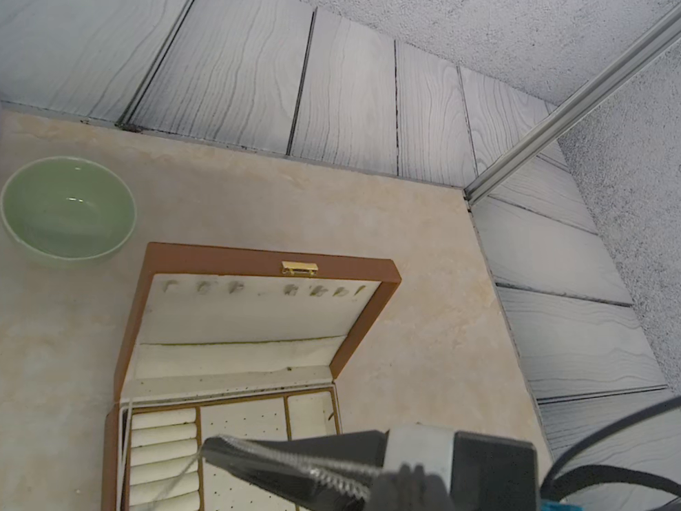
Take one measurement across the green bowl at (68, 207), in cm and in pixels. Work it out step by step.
Real size ≈ 10.3 cm
Edge pixels: (68, 156), (68, 260)
Size in pixels = 260 - 156 = 104 px
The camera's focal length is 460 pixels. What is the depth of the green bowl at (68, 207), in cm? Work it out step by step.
Distance = focal length · real size / size in pixels = 460 · 10.3 / 104 = 45.6 cm
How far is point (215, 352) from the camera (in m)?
0.451
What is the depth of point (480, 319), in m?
0.852
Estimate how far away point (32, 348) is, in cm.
44.7
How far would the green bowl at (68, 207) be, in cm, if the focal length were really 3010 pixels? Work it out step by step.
Distance = focal length · real size / size in pixels = 3010 · 10.3 / 104 = 298.1 cm
